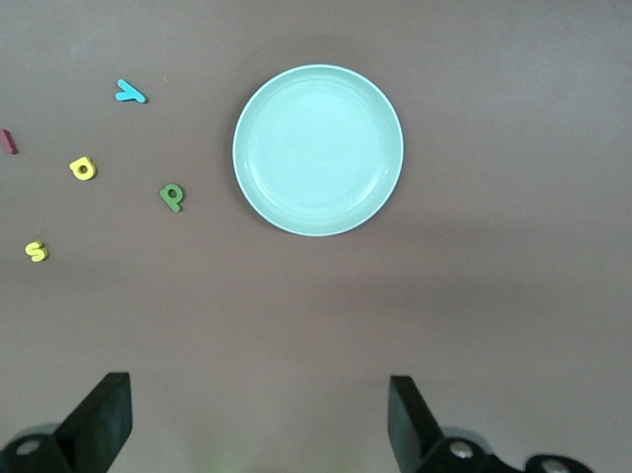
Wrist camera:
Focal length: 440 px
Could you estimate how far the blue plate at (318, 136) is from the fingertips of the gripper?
39.9 centimetres

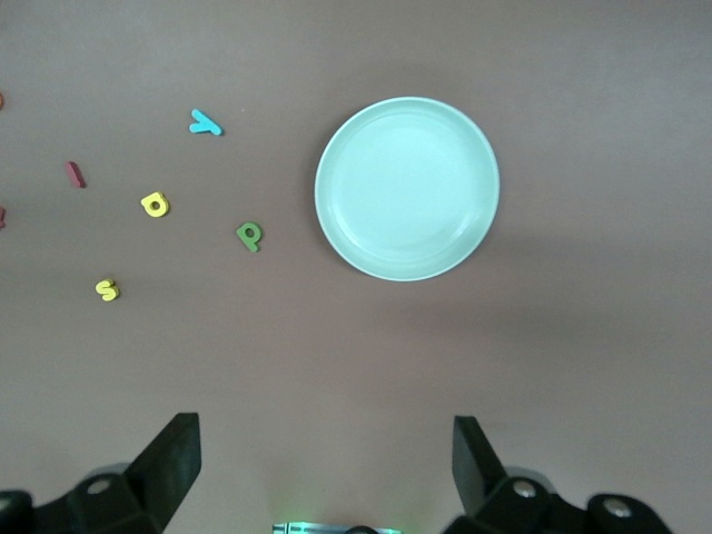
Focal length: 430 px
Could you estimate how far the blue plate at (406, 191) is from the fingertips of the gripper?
35.7 centimetres

